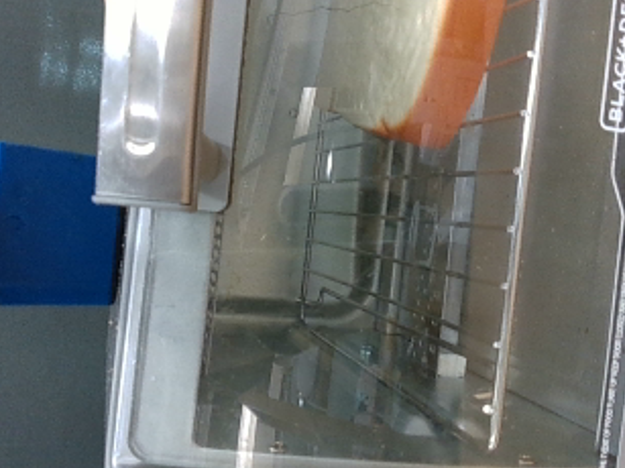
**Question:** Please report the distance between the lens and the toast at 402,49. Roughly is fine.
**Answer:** 0.23 m

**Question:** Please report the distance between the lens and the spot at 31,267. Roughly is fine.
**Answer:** 0.19 m

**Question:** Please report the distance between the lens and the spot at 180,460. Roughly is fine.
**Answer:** 0.18 m

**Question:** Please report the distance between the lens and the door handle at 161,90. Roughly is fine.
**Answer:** 0.13 m

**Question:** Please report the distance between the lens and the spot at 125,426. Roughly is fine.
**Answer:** 0.18 m

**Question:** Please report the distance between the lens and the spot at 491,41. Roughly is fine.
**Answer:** 0.21 m

